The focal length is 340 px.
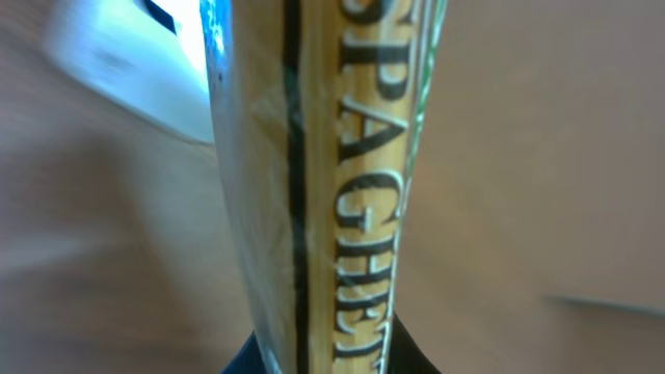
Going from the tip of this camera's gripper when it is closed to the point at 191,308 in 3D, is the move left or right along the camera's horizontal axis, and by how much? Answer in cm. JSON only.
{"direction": "left", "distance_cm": 8.8}

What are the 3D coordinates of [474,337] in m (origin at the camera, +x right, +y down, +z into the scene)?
(0.183, 0.192, 0.424)

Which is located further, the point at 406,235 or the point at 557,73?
the point at 406,235

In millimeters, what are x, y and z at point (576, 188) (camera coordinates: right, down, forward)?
(275, 3, 372)

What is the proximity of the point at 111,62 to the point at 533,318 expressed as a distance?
25.11 inches

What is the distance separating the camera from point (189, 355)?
0.210 metres

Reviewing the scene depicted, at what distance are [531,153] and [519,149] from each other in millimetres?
14

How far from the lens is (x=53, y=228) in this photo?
175 mm

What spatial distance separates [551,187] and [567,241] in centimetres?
13.4

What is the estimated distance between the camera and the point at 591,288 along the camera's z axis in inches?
22.11

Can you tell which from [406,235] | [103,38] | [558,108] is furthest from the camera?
[406,235]

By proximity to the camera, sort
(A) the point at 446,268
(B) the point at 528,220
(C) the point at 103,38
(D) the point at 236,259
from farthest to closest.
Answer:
1. (B) the point at 528,220
2. (A) the point at 446,268
3. (D) the point at 236,259
4. (C) the point at 103,38

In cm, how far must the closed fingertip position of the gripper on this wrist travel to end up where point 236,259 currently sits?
15.6

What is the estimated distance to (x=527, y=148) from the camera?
0.347 m

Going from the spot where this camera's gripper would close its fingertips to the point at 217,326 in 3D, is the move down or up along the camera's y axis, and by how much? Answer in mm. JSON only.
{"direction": "down", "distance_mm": 59}

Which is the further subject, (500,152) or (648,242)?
(648,242)

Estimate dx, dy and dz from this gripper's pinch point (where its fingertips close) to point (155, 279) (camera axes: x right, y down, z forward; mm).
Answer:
(-105, 22, 107)

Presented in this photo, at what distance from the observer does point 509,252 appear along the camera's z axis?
0.509 meters

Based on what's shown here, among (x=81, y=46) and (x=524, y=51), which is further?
(x=524, y=51)

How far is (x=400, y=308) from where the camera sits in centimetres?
33.9

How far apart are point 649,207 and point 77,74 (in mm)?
518

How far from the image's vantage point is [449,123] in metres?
0.358

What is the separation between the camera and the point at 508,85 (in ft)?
0.967

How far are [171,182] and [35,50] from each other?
97mm

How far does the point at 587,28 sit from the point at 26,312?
37.9 centimetres

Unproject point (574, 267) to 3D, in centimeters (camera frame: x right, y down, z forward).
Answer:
(38.1, 12.8, 52.0)

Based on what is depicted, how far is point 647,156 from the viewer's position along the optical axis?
303mm
